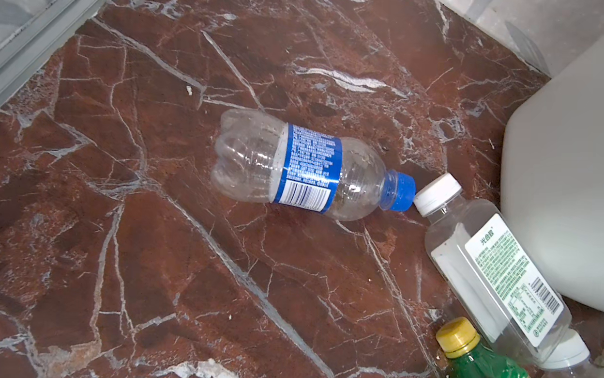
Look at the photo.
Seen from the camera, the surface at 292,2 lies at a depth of 362 mm.
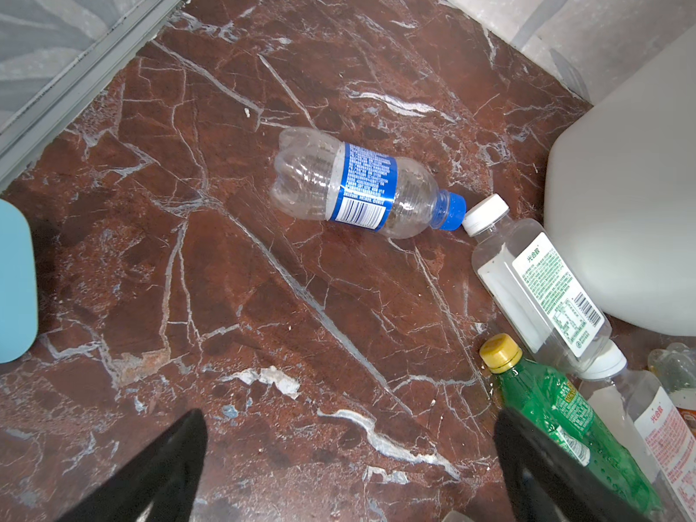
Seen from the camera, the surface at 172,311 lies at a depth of 209 mm.
